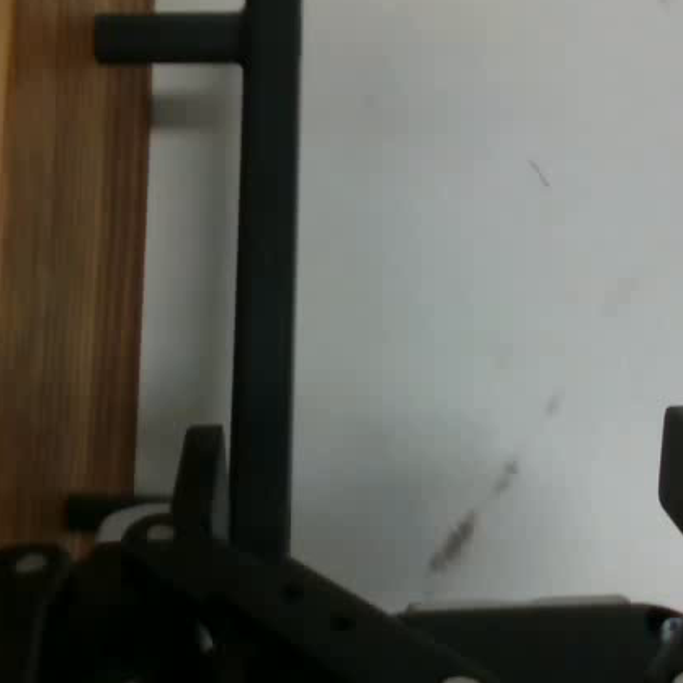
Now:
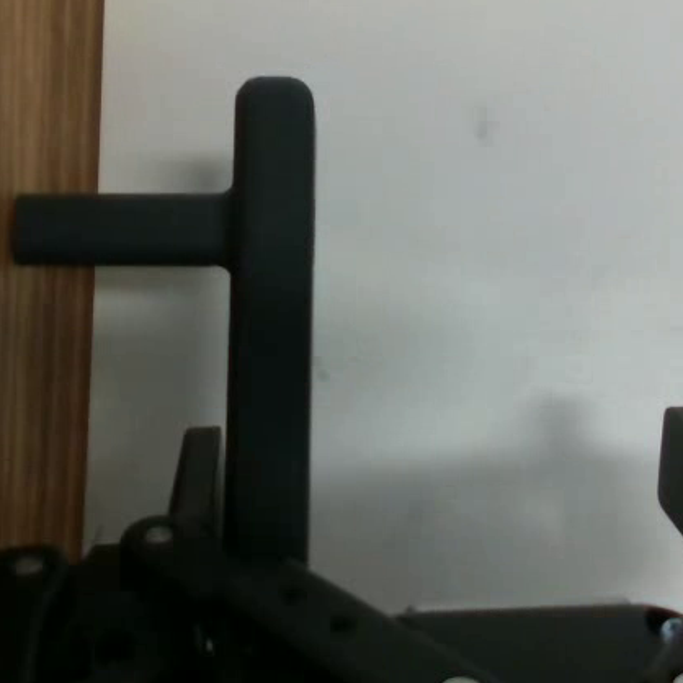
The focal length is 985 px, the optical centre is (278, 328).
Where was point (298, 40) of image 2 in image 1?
out of view
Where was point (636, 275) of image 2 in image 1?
out of view
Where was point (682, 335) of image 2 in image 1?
out of view
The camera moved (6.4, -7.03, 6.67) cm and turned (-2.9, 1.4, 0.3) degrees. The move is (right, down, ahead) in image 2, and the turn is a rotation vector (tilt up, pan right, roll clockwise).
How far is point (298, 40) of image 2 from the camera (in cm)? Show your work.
In image 1: out of view, so can't triangulate
Depth by eye ≈ 24.0 cm
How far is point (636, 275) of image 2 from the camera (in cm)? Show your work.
In image 1: out of view, so can't triangulate
Depth by eye ≈ 22.4 cm
